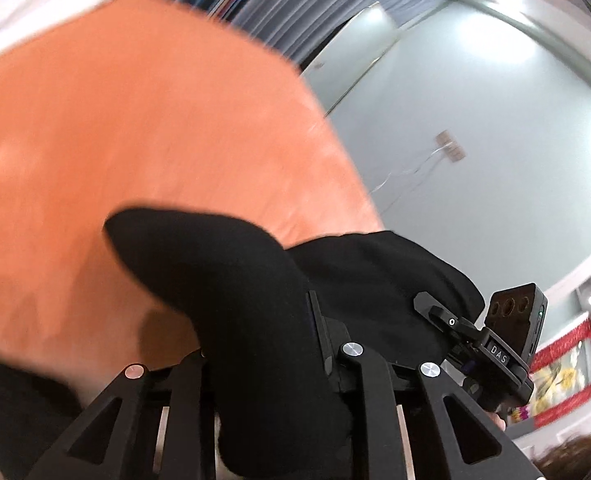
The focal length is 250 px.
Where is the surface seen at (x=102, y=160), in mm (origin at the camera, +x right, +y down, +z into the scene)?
(-249, -104, 250)

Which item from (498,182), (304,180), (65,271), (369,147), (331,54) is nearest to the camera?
(65,271)

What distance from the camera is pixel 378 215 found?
5.608 ft

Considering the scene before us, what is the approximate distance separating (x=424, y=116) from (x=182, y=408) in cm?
200.6

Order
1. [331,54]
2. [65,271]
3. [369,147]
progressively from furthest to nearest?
1. [331,54]
2. [369,147]
3. [65,271]

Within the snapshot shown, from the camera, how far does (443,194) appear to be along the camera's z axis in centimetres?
138.2

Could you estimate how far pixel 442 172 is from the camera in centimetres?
140.4

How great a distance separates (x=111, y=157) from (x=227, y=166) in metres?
0.204

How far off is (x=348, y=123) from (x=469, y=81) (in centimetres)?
115.9

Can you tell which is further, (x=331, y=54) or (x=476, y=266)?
(x=331, y=54)

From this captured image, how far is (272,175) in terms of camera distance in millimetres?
504

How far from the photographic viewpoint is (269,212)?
0.428 meters

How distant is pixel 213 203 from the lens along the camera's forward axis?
1.148 ft

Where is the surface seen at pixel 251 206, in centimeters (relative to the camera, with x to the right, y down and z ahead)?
(-7.0, -5.4, 40.5)

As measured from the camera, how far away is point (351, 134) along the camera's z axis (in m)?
2.040

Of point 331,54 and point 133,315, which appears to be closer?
point 133,315

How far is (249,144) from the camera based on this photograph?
51.4 cm

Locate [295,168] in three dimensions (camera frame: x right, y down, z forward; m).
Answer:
(0.000, -0.169, 0.590)

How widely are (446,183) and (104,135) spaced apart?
1.663 metres

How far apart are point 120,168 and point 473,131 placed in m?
1.812

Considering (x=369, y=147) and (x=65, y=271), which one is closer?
(x=65, y=271)

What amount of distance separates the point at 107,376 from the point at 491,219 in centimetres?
162.7

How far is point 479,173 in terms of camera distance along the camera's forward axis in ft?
3.982
